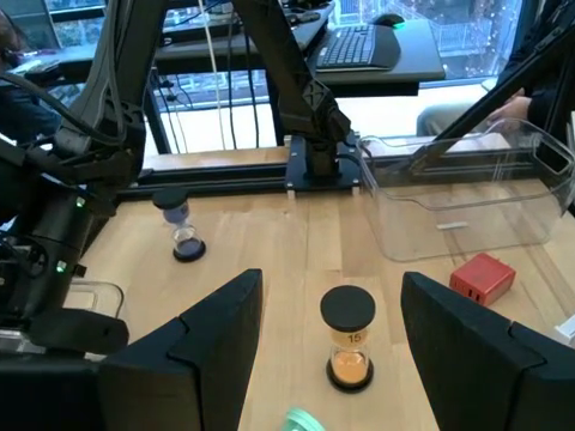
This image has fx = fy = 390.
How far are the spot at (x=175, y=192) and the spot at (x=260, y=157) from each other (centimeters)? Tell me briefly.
approx 28.1 cm
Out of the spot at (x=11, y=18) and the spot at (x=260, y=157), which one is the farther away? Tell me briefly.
The spot at (x=11, y=18), it's more distant.
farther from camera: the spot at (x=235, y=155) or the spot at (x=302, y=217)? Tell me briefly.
The spot at (x=235, y=155), I'd say.
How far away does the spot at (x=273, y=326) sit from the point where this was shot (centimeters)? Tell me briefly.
It's roughly 43.9 cm from the lens.
